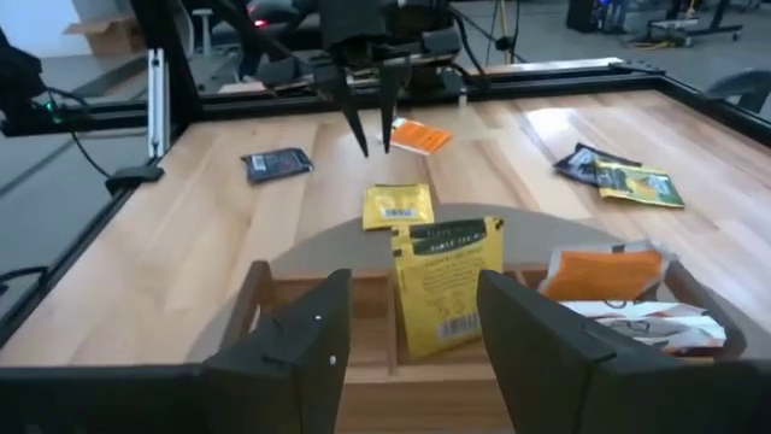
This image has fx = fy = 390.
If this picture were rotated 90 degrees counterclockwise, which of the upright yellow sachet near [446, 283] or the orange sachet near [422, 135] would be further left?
The orange sachet.
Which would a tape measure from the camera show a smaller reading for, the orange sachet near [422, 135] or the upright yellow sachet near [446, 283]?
The upright yellow sachet.
